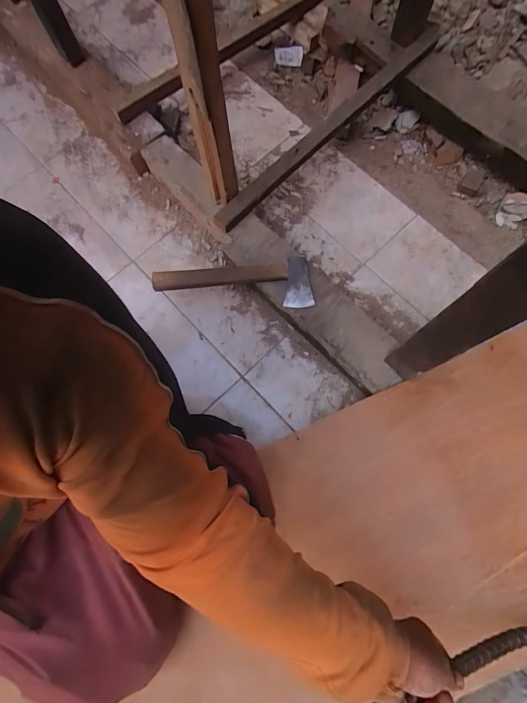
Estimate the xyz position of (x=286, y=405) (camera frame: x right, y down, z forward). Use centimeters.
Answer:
(5.2, 12.1, 76.1)

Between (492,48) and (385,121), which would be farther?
(492,48)

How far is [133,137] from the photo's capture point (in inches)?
35.76

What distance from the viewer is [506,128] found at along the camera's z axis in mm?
829

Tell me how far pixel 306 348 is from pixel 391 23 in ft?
4.134

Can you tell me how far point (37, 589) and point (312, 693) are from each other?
0.400 meters

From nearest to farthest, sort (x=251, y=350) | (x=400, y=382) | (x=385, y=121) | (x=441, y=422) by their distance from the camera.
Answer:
(x=441, y=422) < (x=400, y=382) < (x=251, y=350) < (x=385, y=121)

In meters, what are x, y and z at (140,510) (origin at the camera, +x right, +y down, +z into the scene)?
(-0.088, 0.114, 0.245)

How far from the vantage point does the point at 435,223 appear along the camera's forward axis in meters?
0.903

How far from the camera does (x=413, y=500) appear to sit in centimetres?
57.0

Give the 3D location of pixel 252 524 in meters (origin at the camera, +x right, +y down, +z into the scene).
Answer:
(-0.011, 0.168, 0.331)

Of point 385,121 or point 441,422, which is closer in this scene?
point 441,422

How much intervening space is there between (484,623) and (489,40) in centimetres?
161.6

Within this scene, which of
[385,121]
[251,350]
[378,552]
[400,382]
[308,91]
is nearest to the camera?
[378,552]

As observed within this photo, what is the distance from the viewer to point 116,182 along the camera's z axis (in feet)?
3.158

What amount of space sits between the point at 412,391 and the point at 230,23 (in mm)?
1490

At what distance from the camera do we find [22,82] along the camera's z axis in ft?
3.609

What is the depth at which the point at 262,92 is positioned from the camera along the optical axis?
3.430 feet

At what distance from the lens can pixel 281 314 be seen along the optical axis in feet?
2.658

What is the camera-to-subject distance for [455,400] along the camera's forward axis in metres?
0.631

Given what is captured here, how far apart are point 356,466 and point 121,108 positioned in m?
1.031

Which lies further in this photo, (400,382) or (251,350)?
(251,350)

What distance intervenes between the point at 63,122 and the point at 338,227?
2.948 feet
